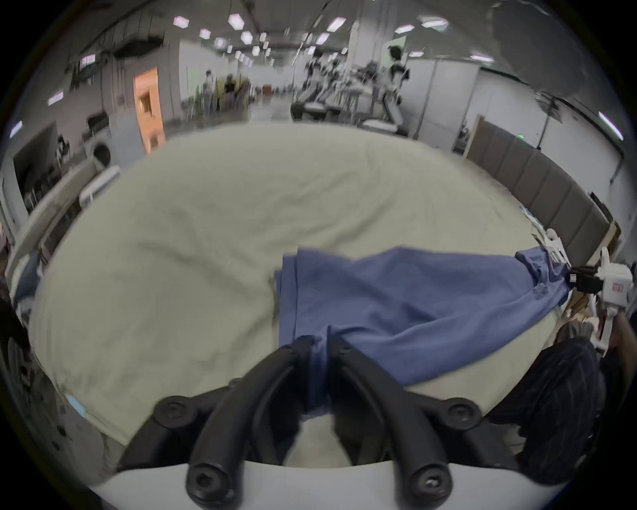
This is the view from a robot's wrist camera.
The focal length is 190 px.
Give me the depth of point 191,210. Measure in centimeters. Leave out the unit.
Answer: 25.9
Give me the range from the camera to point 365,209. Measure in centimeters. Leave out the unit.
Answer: 29.6
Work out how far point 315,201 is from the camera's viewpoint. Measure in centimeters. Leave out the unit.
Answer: 29.5
